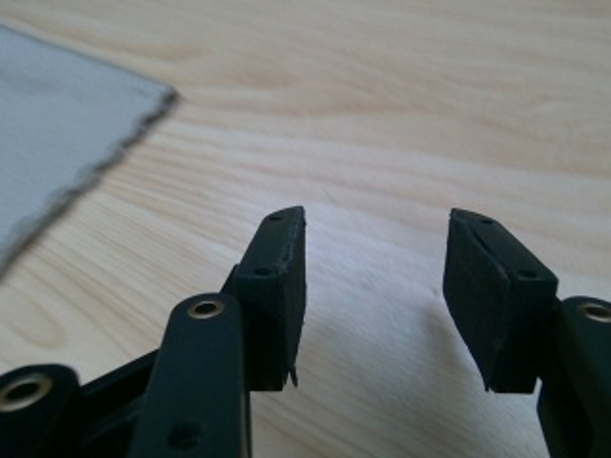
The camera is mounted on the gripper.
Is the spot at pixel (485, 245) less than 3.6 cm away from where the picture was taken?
no
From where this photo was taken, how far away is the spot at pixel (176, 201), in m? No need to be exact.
0.15 m
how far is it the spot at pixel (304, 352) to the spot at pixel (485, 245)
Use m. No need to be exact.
0.06 m
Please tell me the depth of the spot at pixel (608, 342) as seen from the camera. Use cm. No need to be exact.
5 cm
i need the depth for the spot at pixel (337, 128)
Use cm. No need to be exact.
16 cm
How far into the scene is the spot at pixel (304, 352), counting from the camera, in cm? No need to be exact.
11 cm
